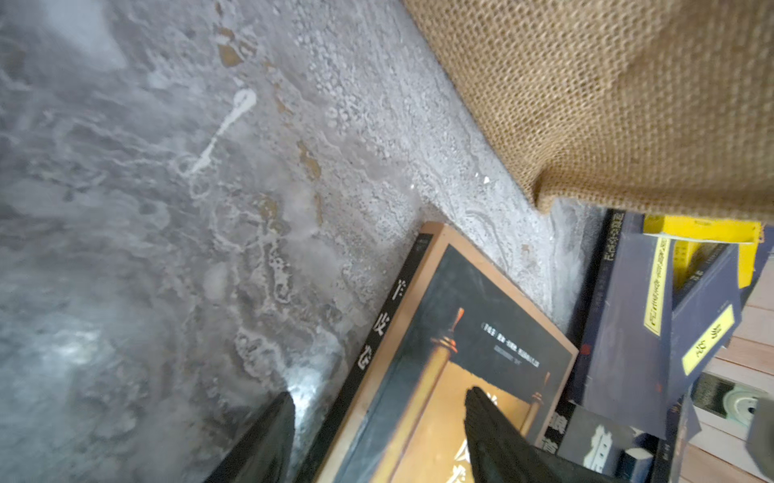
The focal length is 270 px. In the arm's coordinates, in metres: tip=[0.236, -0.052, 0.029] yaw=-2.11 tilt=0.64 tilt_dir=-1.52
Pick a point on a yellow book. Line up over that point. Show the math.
Yellow book: at (689, 228)
Where the gripper would land: (376, 396)
Offset right in the picture ~ 0.285 m
Offset up in the picture ~ 0.046 m
Picture right, in the arm's axes = (cos(yaw), sin(yaw)) = (cos(-2.11), sin(-2.11)) = (-0.513, -0.858)
Picture up, in the arm's axes = (-sin(yaw), cos(yaw)) = (0.858, -0.513)
Move = offset right * picture right + offset up * picture up = 0.285 * (-0.513, -0.858) + 0.046 * (0.858, -0.513) = (-0.107, -0.268) m
New position = tip + move = (0.236, -0.052) + (-0.107, -0.268) = (0.129, -0.320) m
Distance to move = sqrt((-0.107)**2 + (-0.268)**2) = 0.289 m
Lined up already (within 0.02 m)? 0.289 >= 0.02, so no
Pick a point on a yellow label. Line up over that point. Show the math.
Yellow label: at (689, 361)
Where the gripper would land: (376, 396)
Offset right in the picture ~ 0.405 m
Offset up in the picture ~ -0.101 m (as if seen from straight overhead; perspective puts the point's pixel above the landing spot)
Picture right, in the arm's axes = (cos(yaw), sin(yaw)) = (cos(-2.11), sin(-2.11)) = (-0.513, -0.858)
Picture up, in the arm's axes = (-sin(yaw), cos(yaw)) = (0.858, -0.513)
Move = offset right * picture right + offset up * picture up = 0.405 * (-0.513, -0.858) + (-0.101) * (0.858, -0.513) = (-0.294, -0.296) m
New position = tip + move = (0.236, -0.052) + (-0.294, -0.296) = (-0.058, -0.348) m
Distance to move = sqrt((-0.294)**2 + (-0.296)**2) = 0.417 m
Lined up already (within 0.02 m)? 0.417 >= 0.02, so no
